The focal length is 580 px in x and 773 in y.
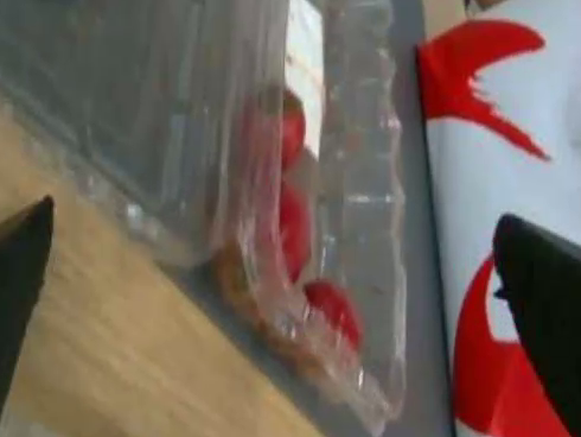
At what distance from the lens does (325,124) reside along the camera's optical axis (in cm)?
25.9

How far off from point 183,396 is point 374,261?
0.321 ft

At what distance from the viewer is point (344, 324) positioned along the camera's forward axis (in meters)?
0.19

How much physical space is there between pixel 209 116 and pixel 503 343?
9.55 inches

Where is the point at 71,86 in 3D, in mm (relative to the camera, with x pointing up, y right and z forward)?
(24, -52, 134)

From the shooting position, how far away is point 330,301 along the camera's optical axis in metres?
0.19

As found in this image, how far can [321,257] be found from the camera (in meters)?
0.23

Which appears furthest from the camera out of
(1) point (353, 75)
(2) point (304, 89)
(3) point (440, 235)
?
(3) point (440, 235)

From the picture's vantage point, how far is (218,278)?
0.17 metres

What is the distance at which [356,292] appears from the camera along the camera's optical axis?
0.22 metres

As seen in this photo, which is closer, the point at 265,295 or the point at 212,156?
the point at 265,295

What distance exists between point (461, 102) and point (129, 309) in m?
0.35

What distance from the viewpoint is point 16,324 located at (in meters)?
0.10

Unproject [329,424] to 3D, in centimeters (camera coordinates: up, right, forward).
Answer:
(-6.0, 1.4, 22.5)

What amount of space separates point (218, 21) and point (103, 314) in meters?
0.10

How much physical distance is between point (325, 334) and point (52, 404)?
0.267ft

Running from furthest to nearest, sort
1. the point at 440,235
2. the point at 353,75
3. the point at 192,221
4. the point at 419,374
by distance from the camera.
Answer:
the point at 440,235 > the point at 419,374 > the point at 353,75 > the point at 192,221

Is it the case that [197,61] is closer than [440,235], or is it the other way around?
[197,61]

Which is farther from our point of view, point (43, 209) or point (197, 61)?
point (197, 61)

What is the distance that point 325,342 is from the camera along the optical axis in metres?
0.17

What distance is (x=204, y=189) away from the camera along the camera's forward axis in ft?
0.58

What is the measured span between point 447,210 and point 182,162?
11.20 inches

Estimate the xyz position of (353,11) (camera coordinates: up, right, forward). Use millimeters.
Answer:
(75, 30, 286)
